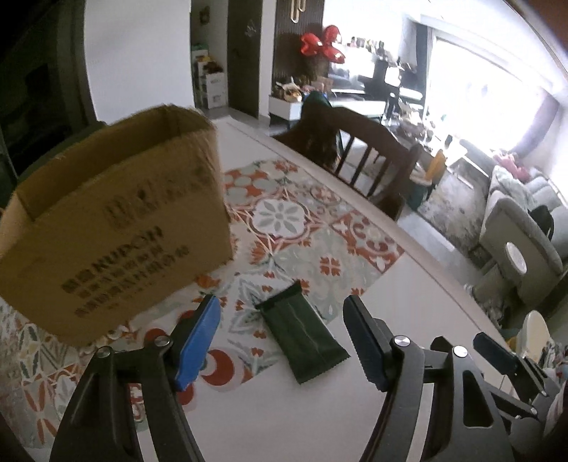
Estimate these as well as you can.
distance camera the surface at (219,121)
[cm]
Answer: 52.9 cm
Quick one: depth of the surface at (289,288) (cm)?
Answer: 21.0 cm
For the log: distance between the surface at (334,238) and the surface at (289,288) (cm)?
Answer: 9.9 cm
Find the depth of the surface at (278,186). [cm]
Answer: 33.5 cm
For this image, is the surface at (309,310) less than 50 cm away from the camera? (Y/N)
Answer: Y
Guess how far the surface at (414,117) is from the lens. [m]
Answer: 1.557 m
